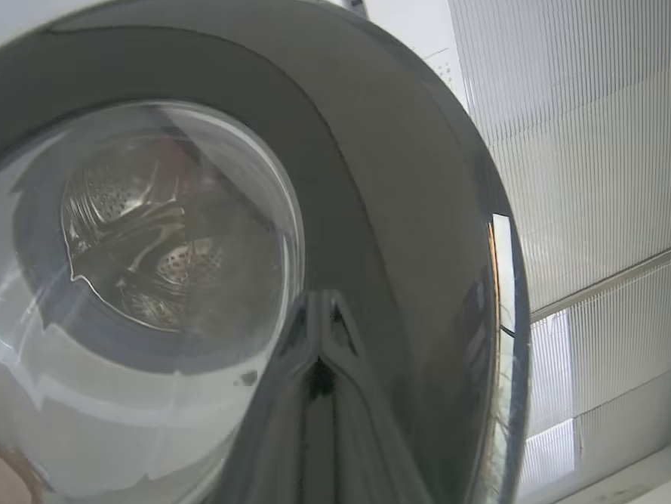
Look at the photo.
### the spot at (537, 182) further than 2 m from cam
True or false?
False

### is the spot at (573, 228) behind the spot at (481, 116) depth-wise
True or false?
True

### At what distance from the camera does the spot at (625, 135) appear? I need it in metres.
1.6 m

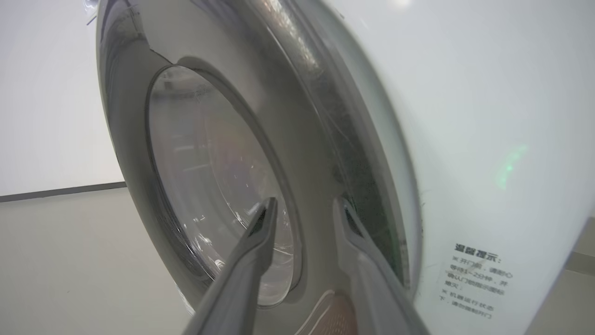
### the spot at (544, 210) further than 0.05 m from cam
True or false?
True

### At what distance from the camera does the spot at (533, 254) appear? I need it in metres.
0.1 m

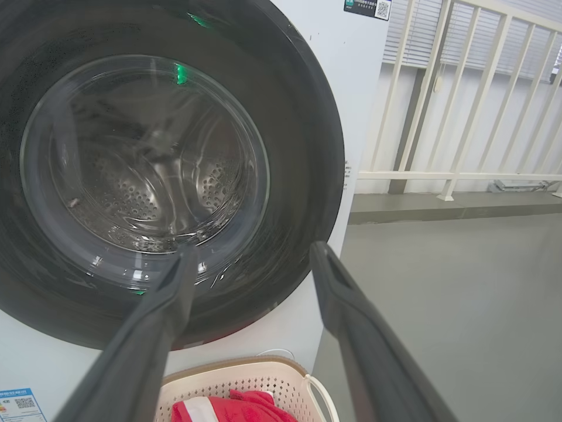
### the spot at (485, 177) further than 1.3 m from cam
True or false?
True

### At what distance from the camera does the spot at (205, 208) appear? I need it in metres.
0.4 m

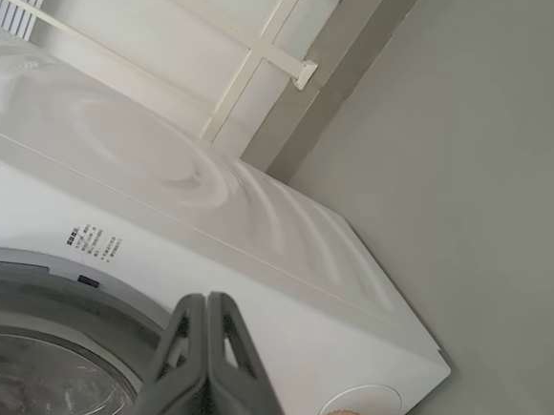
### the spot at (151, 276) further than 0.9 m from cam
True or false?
False

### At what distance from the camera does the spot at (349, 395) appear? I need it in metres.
0.6 m

